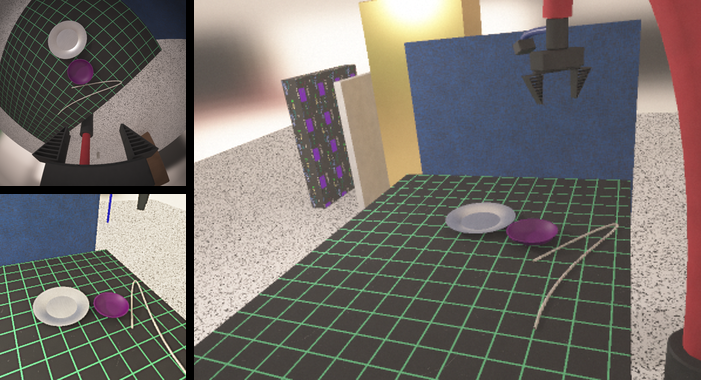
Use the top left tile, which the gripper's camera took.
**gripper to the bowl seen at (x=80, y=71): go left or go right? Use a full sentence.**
To line up with the bowl seen at (x=80, y=71), the gripper must shift left.

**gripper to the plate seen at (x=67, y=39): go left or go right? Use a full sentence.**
To line up with the plate seen at (x=67, y=39), the gripper must shift left.

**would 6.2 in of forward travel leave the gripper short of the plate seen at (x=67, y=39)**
Yes.

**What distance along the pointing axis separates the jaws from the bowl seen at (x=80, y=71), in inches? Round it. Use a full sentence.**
The fingertips would draw level with the bowl seen at (x=80, y=71) after a forward move of 12 in.

